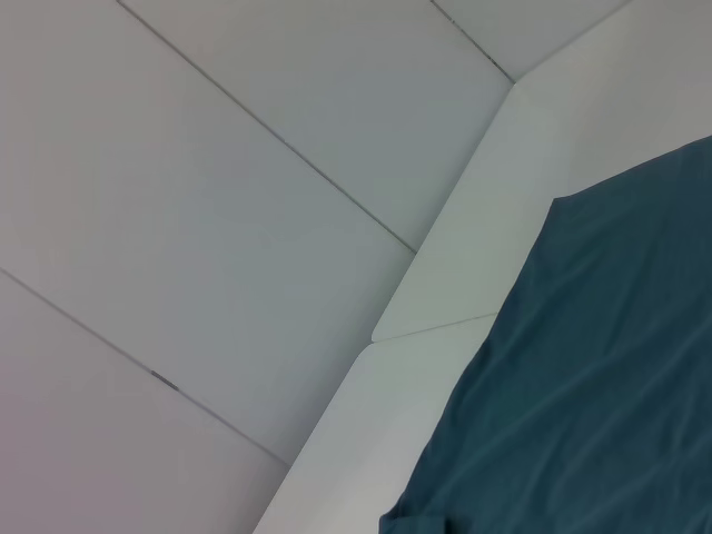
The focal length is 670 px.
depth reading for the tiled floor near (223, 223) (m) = 0.988
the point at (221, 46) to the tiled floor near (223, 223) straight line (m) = 0.268
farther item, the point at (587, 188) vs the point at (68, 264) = point at (68, 264)
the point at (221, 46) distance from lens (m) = 1.016
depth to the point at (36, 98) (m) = 0.899
